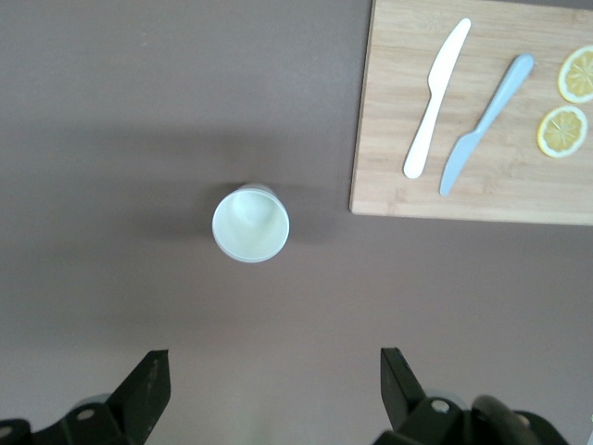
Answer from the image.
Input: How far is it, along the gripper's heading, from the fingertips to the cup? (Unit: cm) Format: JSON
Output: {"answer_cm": 27.3}
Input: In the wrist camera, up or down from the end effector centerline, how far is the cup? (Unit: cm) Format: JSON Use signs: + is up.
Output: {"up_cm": 3.3}
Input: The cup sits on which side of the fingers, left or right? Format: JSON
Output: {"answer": "left"}
